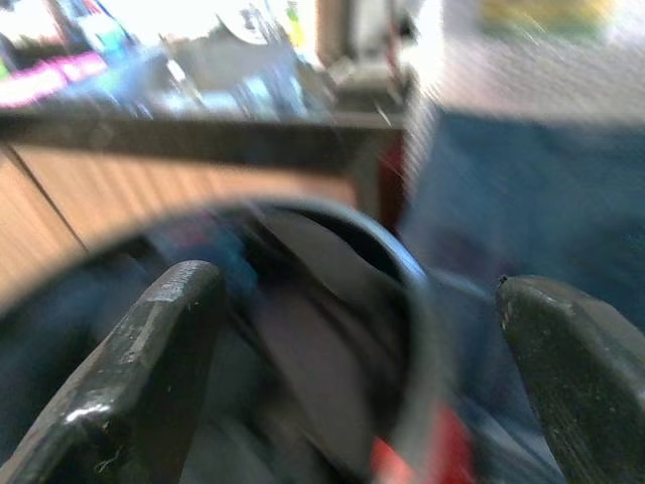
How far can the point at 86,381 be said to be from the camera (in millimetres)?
59

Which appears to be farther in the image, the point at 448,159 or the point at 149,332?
the point at 448,159

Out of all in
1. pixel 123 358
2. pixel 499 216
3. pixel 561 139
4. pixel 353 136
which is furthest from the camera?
pixel 353 136

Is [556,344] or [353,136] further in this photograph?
[353,136]

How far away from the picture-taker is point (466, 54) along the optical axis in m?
0.314

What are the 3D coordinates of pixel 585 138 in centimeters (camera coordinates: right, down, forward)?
(20.3, -8.1, 31.8)

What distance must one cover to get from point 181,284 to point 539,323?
0.072 metres

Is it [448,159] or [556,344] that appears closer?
[556,344]

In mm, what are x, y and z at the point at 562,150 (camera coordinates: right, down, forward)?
(193, -74, 331)

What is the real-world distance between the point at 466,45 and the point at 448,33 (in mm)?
16

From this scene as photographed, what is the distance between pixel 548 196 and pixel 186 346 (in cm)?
36.2

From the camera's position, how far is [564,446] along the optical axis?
74 mm

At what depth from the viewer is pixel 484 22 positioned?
0.293m

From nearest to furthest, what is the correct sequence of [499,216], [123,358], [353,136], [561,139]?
[123,358], [561,139], [499,216], [353,136]

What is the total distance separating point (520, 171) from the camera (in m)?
0.355

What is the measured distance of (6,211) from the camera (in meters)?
0.967

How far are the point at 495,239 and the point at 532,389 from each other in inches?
13.21

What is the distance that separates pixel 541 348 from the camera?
0.081m

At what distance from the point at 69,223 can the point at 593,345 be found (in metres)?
1.072

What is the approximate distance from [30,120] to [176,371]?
3.401 feet

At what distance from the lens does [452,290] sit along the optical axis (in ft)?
1.465

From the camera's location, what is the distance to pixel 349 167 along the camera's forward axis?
1.896 feet

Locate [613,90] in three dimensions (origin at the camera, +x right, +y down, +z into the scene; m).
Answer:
(0.202, -0.107, 0.286)
